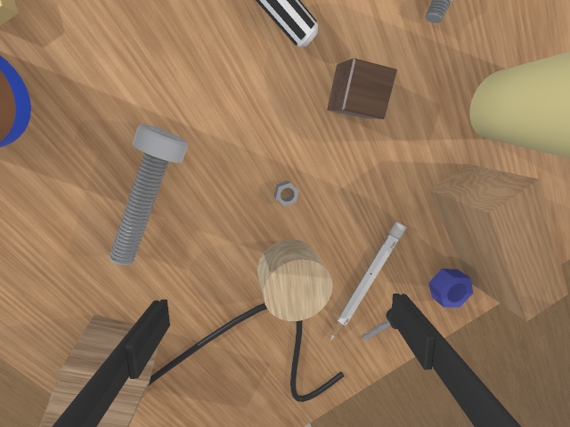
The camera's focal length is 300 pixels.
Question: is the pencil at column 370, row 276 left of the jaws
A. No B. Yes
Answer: A

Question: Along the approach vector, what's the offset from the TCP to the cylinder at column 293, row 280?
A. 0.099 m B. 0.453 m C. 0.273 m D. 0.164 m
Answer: A

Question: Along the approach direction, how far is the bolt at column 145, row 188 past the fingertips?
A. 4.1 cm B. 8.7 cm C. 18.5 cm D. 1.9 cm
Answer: B

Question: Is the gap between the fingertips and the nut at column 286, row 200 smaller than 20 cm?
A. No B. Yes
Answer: B

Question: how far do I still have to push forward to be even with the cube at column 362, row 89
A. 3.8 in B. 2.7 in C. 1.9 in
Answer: A

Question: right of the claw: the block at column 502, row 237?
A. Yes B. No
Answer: A

